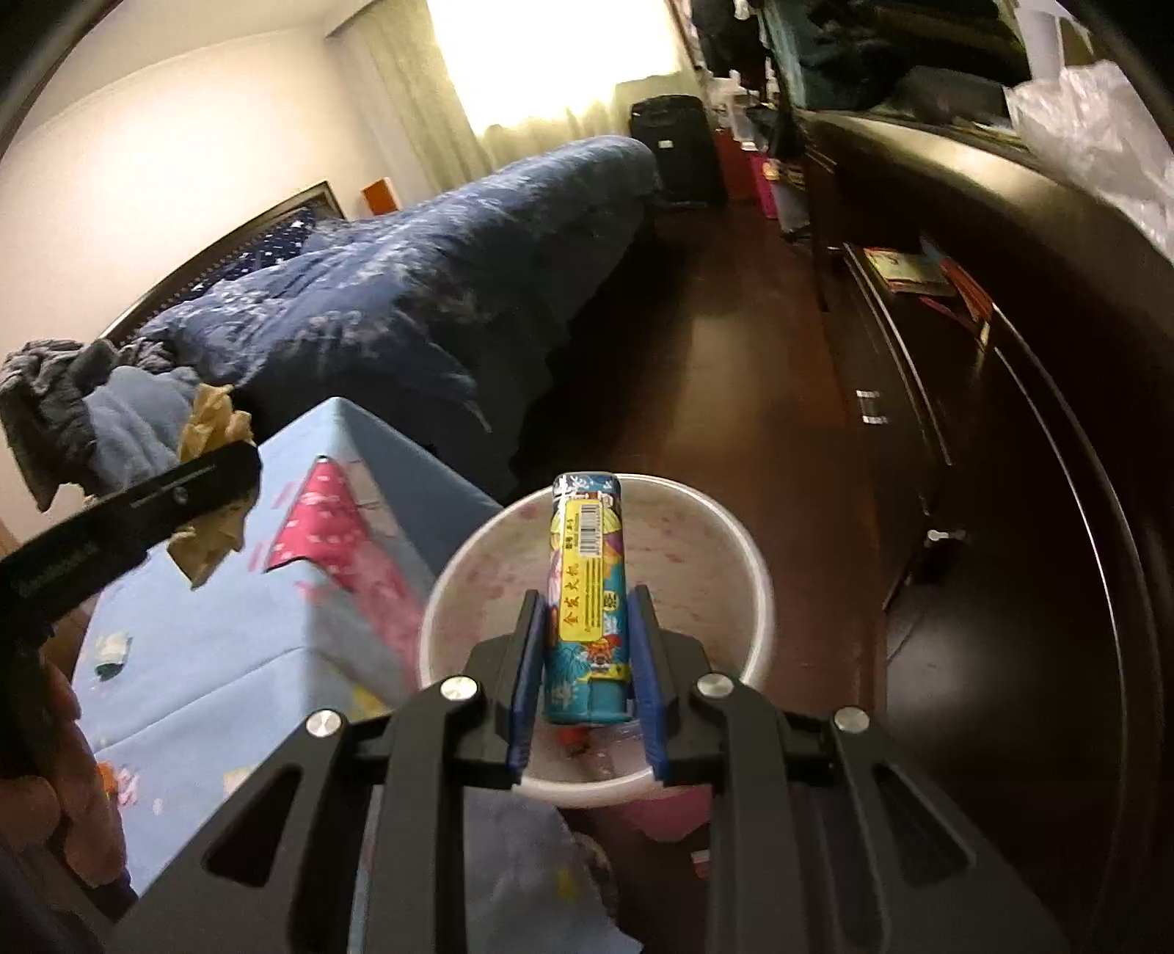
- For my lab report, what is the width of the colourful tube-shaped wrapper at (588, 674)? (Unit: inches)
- 0.8 inches
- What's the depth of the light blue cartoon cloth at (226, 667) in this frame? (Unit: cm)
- 19.1 centimeters
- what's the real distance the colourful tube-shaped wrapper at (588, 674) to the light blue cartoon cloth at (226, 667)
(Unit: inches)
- 9.5 inches
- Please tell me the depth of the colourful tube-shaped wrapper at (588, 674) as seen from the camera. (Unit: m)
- 0.108 meters
